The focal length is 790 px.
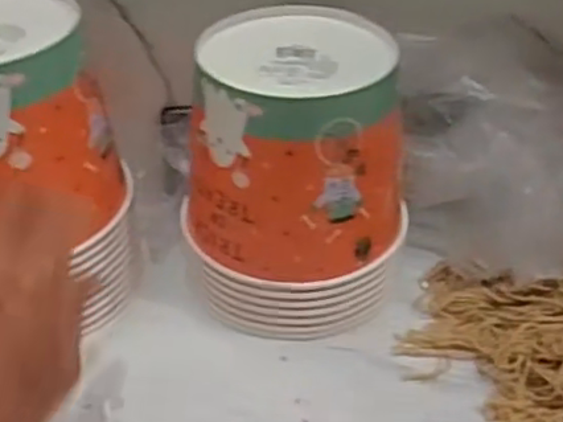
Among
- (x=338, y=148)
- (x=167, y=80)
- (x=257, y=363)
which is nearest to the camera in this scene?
(x=338, y=148)

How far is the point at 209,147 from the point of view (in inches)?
19.82

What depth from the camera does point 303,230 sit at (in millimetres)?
504

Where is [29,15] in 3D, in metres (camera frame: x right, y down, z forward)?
(-0.158, -0.123, 0.498)

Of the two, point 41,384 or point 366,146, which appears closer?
point 41,384

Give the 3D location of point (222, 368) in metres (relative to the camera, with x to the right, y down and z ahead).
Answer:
(-0.040, 0.106, 0.530)

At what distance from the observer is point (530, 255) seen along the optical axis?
1.871 ft

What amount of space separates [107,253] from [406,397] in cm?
23.0

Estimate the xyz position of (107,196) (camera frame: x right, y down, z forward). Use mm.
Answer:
(-117, -10, 530)

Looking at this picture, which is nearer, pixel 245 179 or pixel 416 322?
pixel 245 179

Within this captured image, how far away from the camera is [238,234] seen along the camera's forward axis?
0.519 m

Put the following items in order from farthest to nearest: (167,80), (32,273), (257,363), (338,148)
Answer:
(167,80) > (257,363) > (338,148) > (32,273)

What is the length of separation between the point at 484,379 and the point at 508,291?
0.227ft

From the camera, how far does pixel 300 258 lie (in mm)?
513

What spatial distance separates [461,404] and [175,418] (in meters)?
0.183

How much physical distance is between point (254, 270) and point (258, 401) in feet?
0.280

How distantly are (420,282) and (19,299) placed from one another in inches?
13.33

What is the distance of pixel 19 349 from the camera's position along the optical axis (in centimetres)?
34.1

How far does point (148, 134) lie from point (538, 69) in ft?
1.024

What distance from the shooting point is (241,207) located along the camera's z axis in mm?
509

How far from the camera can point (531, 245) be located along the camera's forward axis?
0.570 metres

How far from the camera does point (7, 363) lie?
13.29 inches
